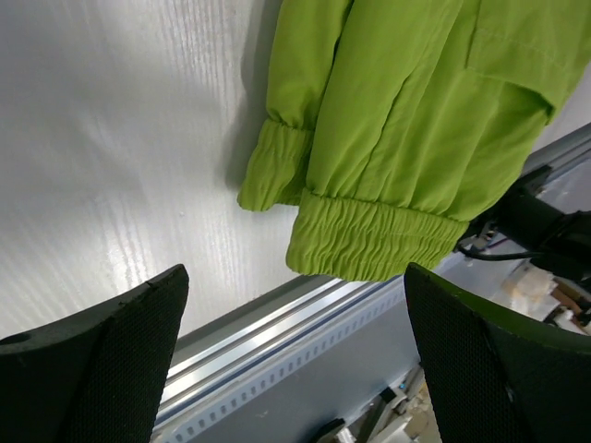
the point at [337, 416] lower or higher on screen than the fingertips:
lower
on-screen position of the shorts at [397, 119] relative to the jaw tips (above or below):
above
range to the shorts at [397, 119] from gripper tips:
9.0 cm
